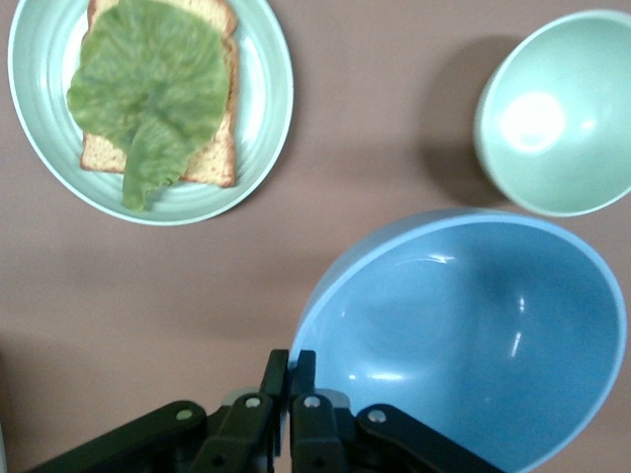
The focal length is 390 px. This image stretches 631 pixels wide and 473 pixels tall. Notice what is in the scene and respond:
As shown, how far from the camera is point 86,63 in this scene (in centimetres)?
27.4

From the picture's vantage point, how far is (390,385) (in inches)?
7.78

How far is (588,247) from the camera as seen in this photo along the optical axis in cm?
13.5

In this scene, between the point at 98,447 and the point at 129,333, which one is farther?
the point at 129,333

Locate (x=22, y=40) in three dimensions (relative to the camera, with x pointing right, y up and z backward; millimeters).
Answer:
(-206, 138, -276)

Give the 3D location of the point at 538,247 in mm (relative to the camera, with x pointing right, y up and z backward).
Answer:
(87, -4, -152)

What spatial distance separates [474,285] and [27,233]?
1.148 ft

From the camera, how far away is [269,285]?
34.8cm

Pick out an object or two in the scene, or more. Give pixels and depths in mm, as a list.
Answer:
- bowl (465,325): 194 mm

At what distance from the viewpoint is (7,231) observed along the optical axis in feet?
1.074

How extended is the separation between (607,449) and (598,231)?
24.0cm

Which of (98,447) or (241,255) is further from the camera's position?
(241,255)

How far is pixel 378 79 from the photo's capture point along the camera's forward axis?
309 mm

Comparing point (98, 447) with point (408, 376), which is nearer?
point (98, 447)

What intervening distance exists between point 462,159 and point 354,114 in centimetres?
9.8

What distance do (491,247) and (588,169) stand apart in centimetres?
20.1

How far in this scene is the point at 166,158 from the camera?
28.0 cm

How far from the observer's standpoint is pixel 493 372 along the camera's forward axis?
0.617 feet
